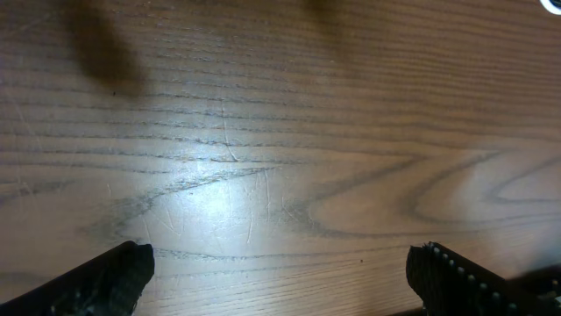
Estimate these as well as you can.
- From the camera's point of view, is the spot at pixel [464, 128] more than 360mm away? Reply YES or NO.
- NO
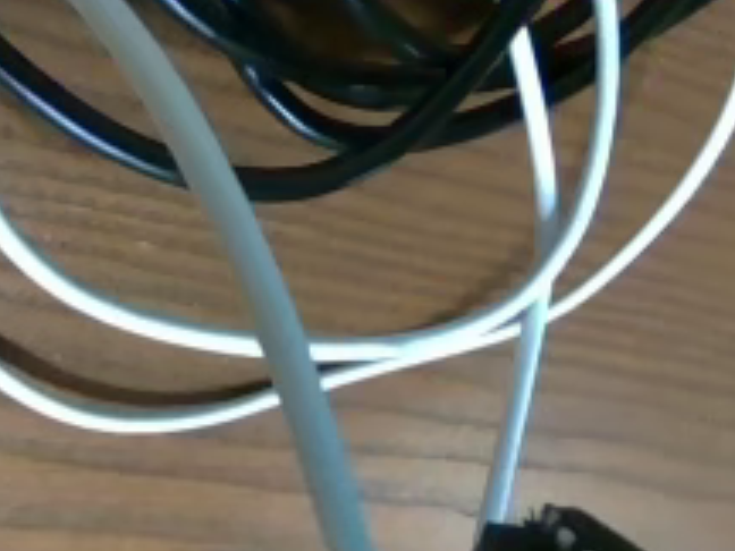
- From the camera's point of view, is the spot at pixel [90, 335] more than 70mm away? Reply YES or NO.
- YES
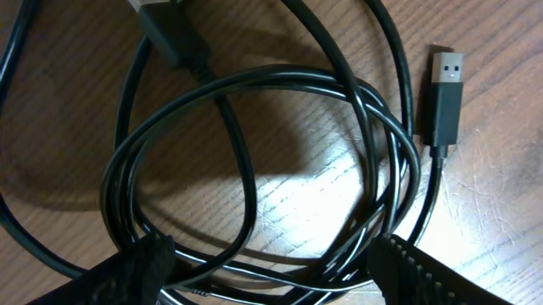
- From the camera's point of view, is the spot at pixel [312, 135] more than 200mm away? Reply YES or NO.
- NO
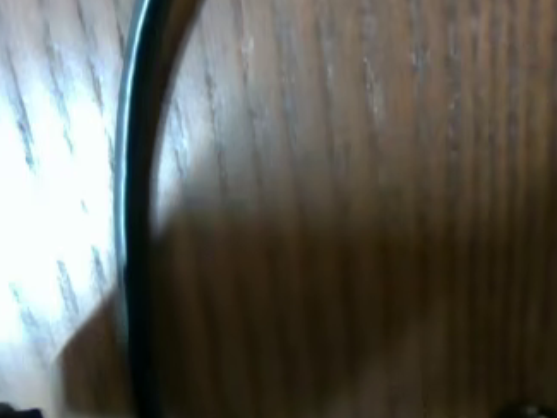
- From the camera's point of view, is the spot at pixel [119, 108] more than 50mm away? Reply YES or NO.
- YES
